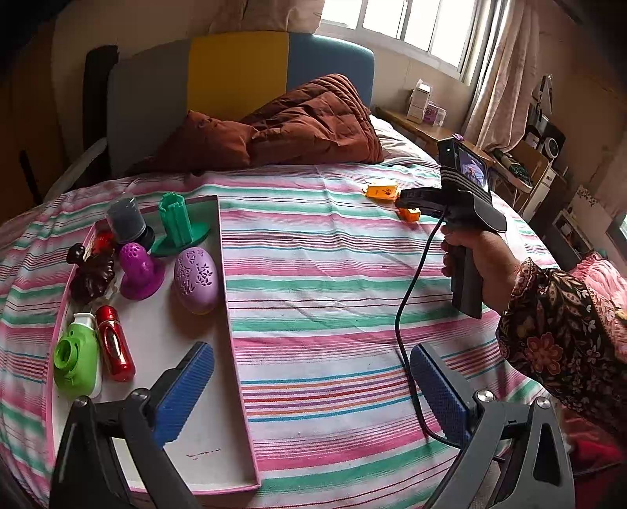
Find out if the dark jar at (125, 221) is farther than 340 millimetres from the camera
Answer yes or no. No.
Pixel (357, 190) is how far from pixel (276, 422)? Measure in mm. 371 millimetres.
The purple egg at (195, 278) — depth? Measure in mm. 190 millimetres.
I want the depth gap: how far behind the red cylinder at (116, 345) is the green holder at (176, 223)? Measure in mm. 76 millimetres.
What is the distance between the camera and pixel (510, 294)? Measure in mm. 175 millimetres.
Which is the far one, pixel (196, 248) or the pink-rimmed tray at (163, 339)? Pixel (196, 248).
